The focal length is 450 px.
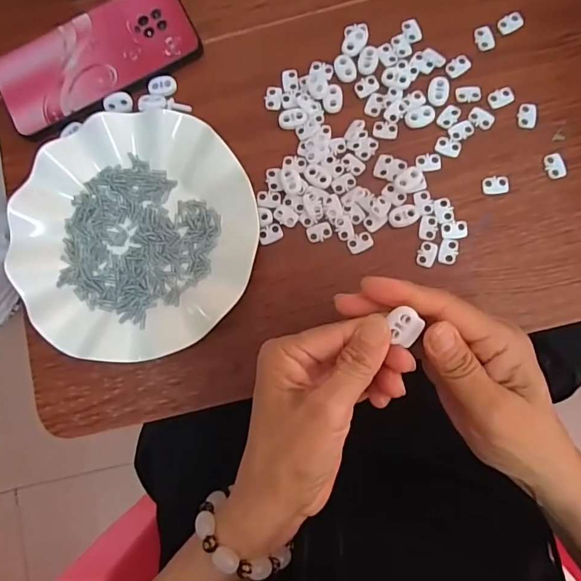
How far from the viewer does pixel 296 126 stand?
356 mm

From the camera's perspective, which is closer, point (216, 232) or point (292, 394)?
point (292, 394)

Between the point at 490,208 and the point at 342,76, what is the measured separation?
0.15m

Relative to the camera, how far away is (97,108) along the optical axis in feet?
1.17

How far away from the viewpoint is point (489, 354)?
25.0cm

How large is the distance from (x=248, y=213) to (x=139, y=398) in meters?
0.16

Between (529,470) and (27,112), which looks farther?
(27,112)

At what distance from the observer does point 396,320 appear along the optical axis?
24.9 centimetres

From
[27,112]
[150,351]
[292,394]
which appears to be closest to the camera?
[292,394]

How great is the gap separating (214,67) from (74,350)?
250 millimetres

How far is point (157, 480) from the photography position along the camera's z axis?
0.49 metres

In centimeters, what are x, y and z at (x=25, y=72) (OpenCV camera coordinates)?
(-21.7, -17.9, 36.7)

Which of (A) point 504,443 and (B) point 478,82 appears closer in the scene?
(A) point 504,443

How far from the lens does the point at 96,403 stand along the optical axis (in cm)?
34.4

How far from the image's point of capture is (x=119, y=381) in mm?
349

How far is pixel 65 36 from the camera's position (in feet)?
1.22

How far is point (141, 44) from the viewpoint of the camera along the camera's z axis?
14.30 inches

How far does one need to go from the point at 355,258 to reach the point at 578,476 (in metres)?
0.19

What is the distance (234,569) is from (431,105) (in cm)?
33.6

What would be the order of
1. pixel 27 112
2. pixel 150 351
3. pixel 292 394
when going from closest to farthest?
1. pixel 292 394
2. pixel 150 351
3. pixel 27 112

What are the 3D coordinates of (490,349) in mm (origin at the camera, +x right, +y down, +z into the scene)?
(109, 32, 250)

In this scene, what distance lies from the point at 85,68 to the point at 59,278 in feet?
0.57

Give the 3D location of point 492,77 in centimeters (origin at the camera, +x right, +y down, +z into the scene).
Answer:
(15.7, -16.6, 35.3)
